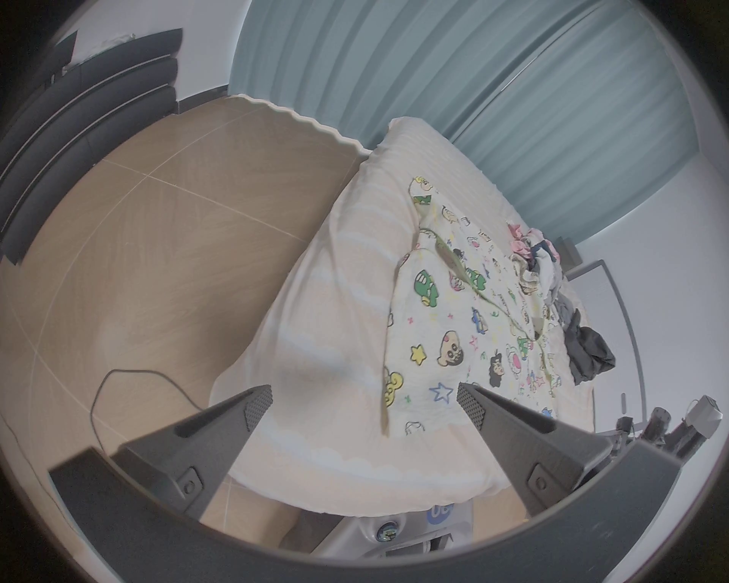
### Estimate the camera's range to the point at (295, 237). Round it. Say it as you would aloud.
Seventy centimetres.

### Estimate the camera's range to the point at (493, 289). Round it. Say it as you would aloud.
Thirty-seven centimetres.

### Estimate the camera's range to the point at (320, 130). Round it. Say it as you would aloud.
One hundred thirteen centimetres.

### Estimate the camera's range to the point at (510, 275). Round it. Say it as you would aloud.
Forty-seven centimetres.

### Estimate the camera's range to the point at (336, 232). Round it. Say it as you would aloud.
Twenty-six centimetres.

